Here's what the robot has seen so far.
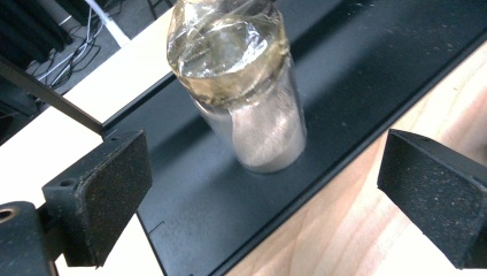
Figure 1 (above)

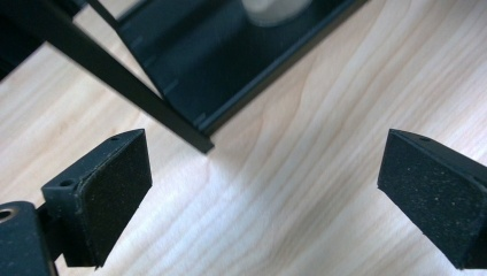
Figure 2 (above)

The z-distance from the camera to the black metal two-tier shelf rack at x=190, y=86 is 199 mm.
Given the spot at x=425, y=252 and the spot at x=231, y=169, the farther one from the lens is the spot at x=231, y=169.
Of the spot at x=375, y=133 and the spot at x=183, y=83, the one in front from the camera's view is the spot at x=375, y=133.
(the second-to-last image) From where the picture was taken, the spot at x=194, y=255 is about 179 mm away.
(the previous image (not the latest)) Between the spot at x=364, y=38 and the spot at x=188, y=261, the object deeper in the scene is the spot at x=364, y=38.
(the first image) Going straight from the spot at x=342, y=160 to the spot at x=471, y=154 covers 86 mm.
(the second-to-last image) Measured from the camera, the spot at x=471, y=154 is 167 mm away.
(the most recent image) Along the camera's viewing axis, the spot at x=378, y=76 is 161 mm out.
